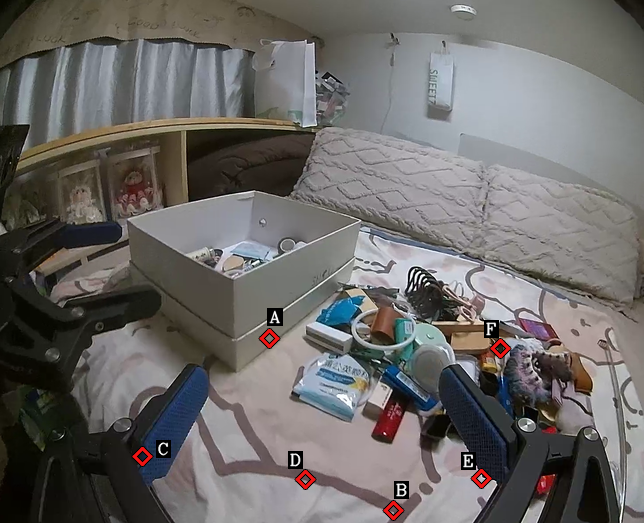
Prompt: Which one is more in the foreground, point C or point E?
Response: point C

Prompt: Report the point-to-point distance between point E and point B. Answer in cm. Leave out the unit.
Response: 9.3

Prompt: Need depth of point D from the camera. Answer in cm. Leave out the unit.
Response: 16.9

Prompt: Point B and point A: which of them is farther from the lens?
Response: point A

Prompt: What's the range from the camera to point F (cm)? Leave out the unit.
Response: 30.4

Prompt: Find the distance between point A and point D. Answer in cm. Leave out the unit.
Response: 17.6

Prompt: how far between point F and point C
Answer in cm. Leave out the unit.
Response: 39.6

